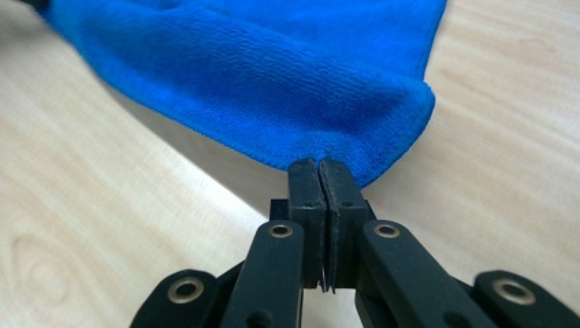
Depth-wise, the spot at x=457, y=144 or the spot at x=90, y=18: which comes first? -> spot at x=457, y=144
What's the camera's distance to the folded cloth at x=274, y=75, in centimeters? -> 14.9
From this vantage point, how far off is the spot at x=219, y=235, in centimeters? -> 14.2
